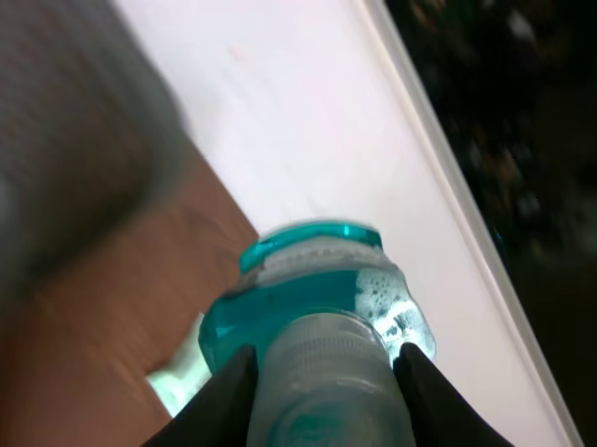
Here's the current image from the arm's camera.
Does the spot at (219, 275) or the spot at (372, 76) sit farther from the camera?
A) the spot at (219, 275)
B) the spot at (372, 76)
A) the spot at (219, 275)
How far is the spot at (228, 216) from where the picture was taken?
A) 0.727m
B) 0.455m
A) 0.727m
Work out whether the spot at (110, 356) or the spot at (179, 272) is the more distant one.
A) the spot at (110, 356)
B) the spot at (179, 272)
B) the spot at (179, 272)
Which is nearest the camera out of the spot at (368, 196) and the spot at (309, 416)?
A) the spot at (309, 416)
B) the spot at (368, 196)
A) the spot at (309, 416)
